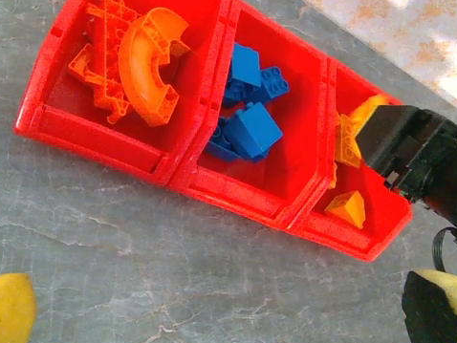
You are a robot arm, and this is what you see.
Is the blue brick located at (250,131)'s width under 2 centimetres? no
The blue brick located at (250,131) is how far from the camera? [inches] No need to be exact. 13 inches
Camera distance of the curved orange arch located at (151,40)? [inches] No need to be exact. 12 inches
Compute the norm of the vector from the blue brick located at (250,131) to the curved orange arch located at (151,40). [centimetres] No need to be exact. 11 centimetres
